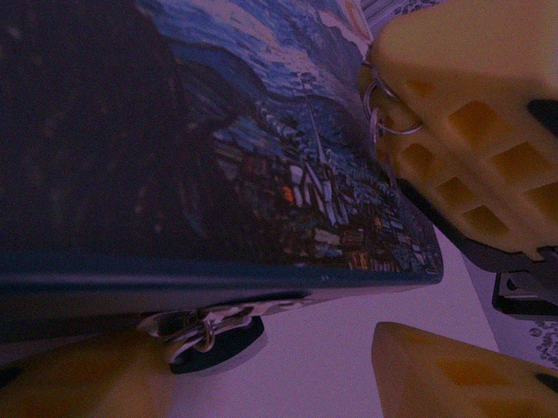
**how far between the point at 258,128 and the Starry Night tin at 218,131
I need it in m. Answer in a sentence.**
Measured in 3D, the distance from the point at 258,128 to the Starry Night tin at 218,131 is 0.010 m.

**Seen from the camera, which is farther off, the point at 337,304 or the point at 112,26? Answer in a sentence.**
Between the point at 337,304 and the point at 112,26, the more distant from the lens is the point at 337,304.

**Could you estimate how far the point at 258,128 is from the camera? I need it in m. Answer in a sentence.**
The camera's distance to the point at 258,128 comes out to 0.058 m.

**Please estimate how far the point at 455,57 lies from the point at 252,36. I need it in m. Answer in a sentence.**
Measured in 3D, the distance from the point at 455,57 to the point at 252,36 is 0.042 m.

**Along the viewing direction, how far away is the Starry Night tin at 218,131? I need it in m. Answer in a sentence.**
In camera coordinates, the Starry Night tin at 218,131 has a depth of 0.050 m.

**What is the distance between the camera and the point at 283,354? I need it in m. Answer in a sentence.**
From the lens, the point at 283,354 is about 0.151 m away.

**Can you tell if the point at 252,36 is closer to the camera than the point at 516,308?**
yes

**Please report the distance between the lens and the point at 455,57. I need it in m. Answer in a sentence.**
From the lens, the point at 455,57 is about 0.070 m away.

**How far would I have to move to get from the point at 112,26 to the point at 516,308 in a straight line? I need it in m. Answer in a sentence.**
The point at 516,308 lies at a distance from the point at 112,26 of about 0.148 m.

